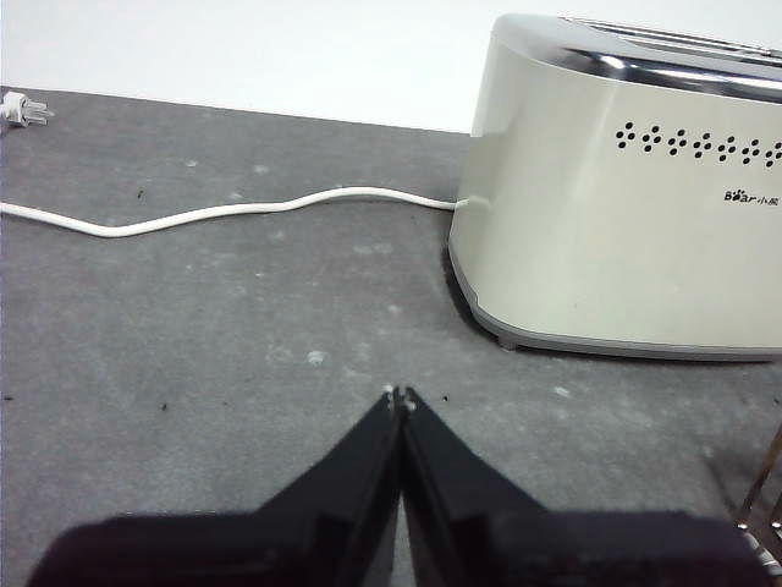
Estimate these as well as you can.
What advance is still needed to bring the fingertips level with the small logo at (x=748, y=199)?
(a) 7 cm (b) 4 cm (c) 11 cm (d) 18 cm
=> d
The small logo at (x=748, y=199) — how much sideways and how much up or down to line up?
(a) left 18 cm, up 2 cm (b) right 18 cm, up 2 cm
=> b
